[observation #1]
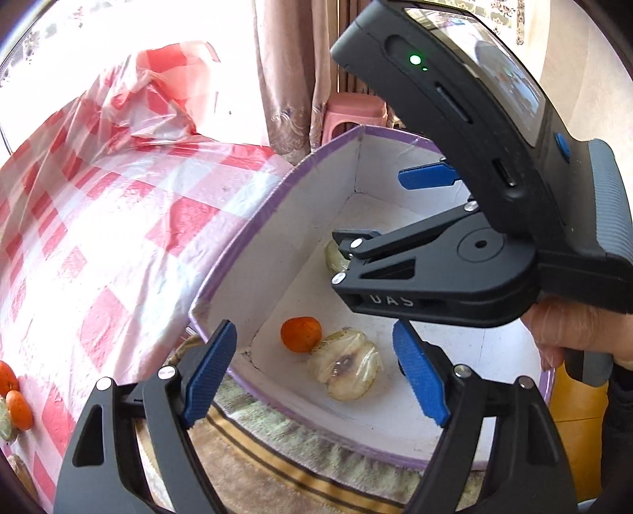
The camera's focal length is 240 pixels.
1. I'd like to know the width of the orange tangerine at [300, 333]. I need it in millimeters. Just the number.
38
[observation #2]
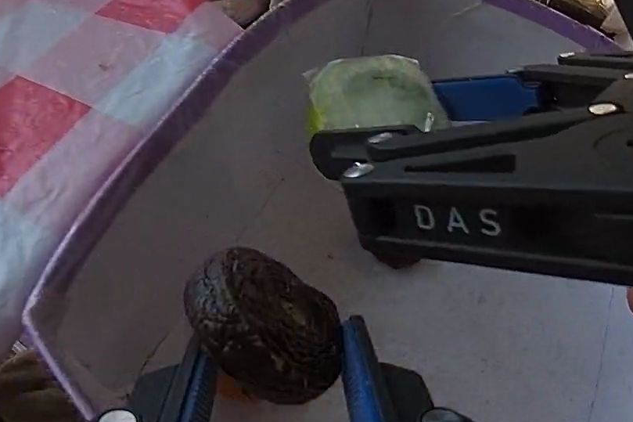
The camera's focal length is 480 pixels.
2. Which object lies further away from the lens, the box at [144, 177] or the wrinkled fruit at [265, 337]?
box
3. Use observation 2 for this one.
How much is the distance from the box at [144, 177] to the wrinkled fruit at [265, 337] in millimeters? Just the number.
96
